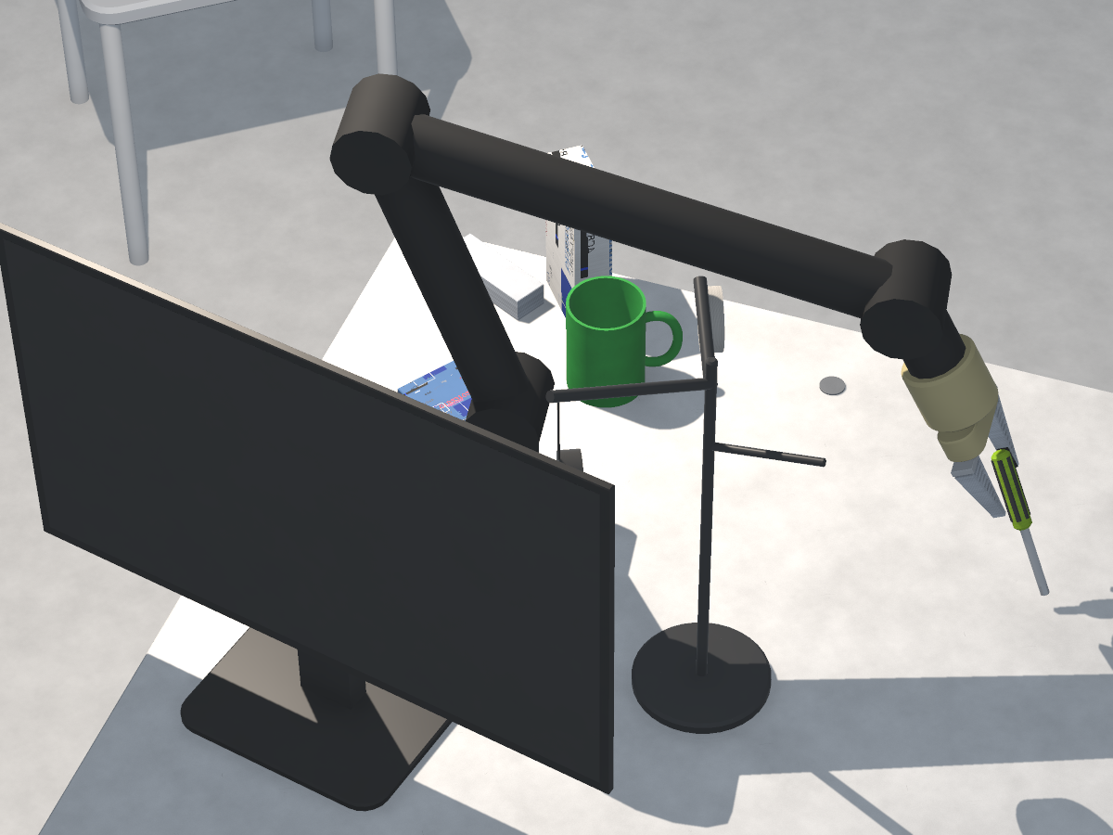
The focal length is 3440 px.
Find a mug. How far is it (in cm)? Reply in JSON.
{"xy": [611, 336], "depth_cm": 333.8}
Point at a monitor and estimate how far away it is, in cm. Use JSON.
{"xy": [318, 535], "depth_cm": 295.4}
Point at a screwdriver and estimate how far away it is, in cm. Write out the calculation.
Position in the image: (1017, 509)
Edge pixels: (998, 450), (1045, 595)
Apparent span = sqrt((1045 - 998)^2 + (595 - 450)^2) = 152 px
Physical span ≈ 14.9 cm
Depth = focal length * physical span / apparent span = 3440 * 14.9 / 152 = 337.2 cm
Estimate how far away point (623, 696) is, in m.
3.140
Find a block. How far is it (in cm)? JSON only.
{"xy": [505, 280], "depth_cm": 349.9}
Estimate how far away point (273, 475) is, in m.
2.934
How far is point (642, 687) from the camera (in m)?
3.128
